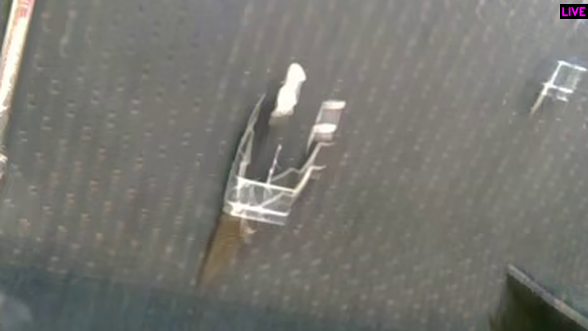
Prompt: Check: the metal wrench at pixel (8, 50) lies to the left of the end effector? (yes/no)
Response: yes

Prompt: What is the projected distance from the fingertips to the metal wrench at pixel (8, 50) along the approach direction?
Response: About 219 millimeters, forward only.

